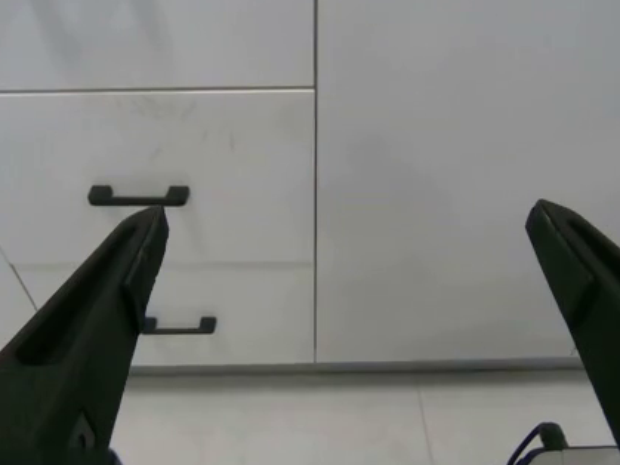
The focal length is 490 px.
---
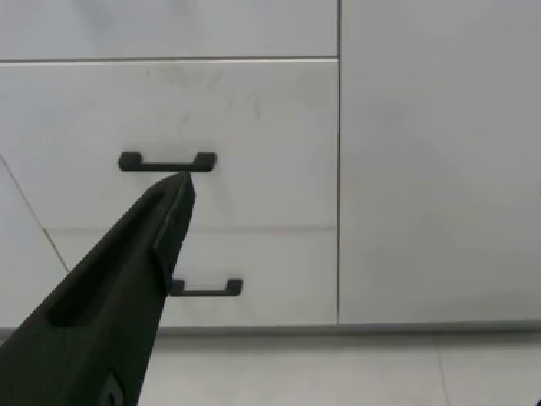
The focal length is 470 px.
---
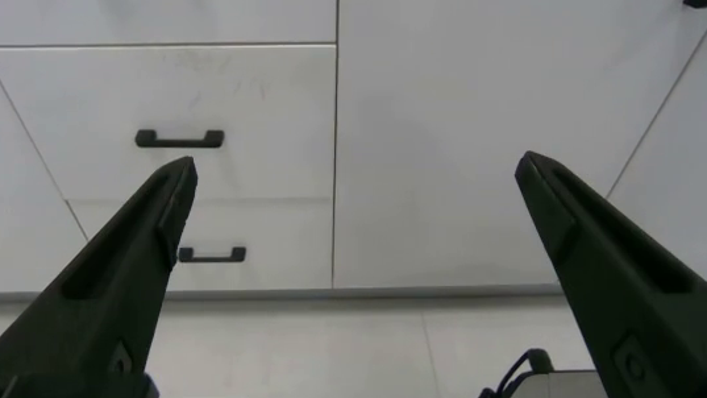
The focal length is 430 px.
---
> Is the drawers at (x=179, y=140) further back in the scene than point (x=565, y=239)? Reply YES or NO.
YES
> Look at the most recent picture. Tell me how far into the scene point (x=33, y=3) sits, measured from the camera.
Approximately 15.9 inches.
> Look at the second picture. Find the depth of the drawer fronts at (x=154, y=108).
The drawer fronts at (x=154, y=108) sits about 19.8 inches away.
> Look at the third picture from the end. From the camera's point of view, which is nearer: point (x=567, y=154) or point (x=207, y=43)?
Pretty sure it's point (x=207, y=43).
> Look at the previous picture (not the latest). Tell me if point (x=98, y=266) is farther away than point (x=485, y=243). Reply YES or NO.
NO
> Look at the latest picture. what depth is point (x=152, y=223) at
It's about 3.9 inches away.
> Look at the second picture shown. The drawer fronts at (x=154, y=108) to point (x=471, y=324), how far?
That's roughly 23.2 inches.
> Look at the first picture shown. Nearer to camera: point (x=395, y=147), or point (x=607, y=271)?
Point (x=607, y=271) is nearer the lens.
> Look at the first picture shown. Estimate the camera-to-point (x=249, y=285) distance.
It's about 24.0 inches away.
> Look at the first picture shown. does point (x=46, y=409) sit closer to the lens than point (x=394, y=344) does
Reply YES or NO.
YES
